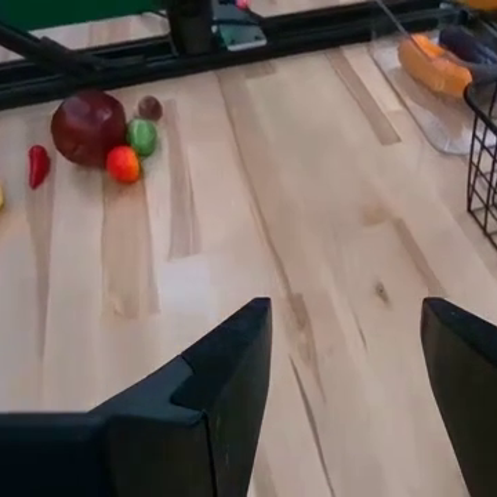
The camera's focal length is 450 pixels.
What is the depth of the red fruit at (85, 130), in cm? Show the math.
True span ≈ 7.4 cm
Endpoints: (64, 157), (113, 98)
Span in the image = √((113 − 64)² + (157 − 98)²) = 77 px
Depth = focal length × true span ÷ span in the image = 450 × 7.4 ÷ 77 = 43.2 cm
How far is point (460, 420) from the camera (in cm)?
9.0
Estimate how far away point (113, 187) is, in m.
0.44
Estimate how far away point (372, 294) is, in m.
0.36
